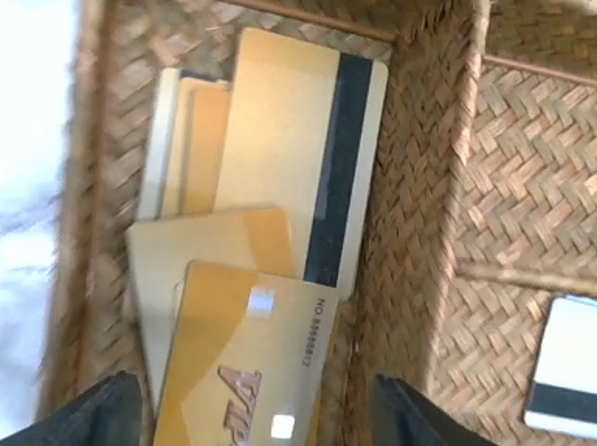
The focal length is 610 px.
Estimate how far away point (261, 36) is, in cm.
19.8
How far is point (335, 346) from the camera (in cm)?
22.0
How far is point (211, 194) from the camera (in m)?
0.201
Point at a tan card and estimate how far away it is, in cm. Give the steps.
Position in the image: (251, 336)
Edges: (168, 376), (314, 407)
Size in pixels = sqrt((314 - 168)^2 + (407 - 376)^2) = 149 px
Real size ≈ 5.3 cm
Distance = focal length * real size / size in pixels = 610 * 5.3 / 149 = 21.7 cm
